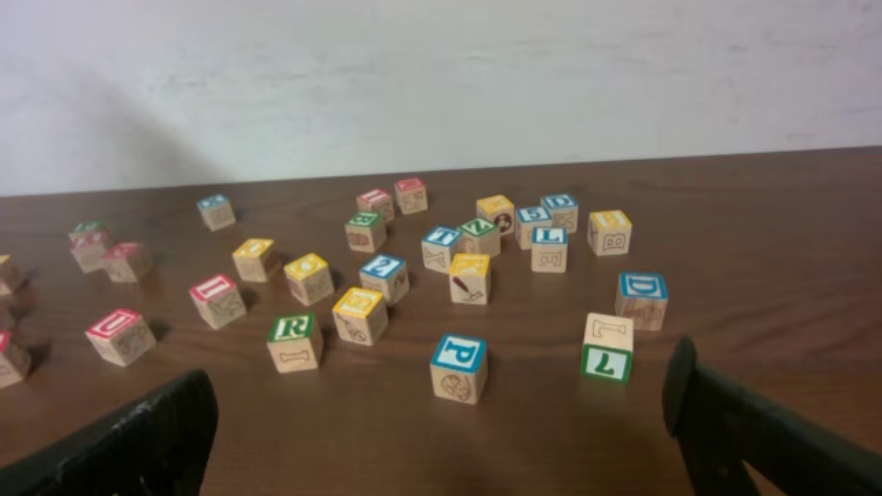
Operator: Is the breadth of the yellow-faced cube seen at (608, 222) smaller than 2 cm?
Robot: No
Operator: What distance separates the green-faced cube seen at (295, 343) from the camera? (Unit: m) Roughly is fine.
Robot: Roughly 0.32 m
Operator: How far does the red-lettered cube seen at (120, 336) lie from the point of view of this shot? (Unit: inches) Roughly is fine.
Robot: Roughly 13 in
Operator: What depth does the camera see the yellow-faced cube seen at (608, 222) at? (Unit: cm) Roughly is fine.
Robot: Roughly 40 cm
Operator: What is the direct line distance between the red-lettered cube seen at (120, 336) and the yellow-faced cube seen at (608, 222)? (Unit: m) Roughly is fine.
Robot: Roughly 0.41 m
